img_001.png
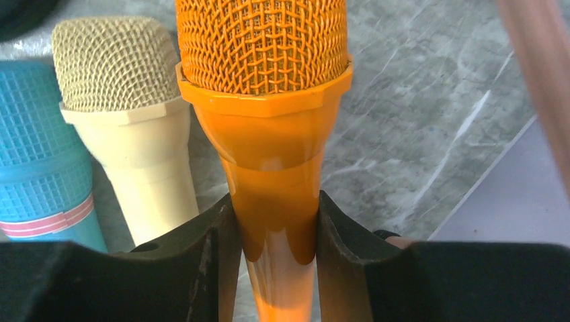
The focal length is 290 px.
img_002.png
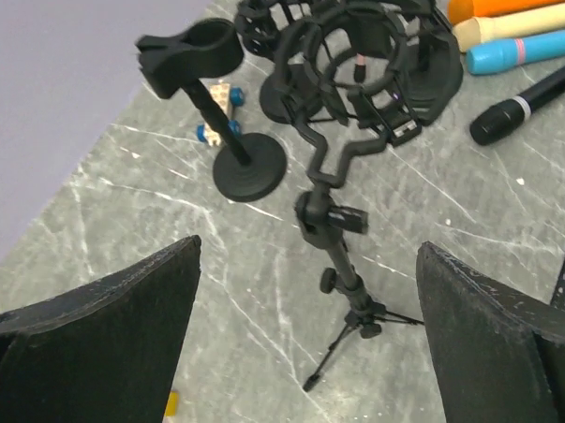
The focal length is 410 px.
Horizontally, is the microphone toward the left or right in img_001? left
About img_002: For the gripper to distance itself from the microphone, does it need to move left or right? left
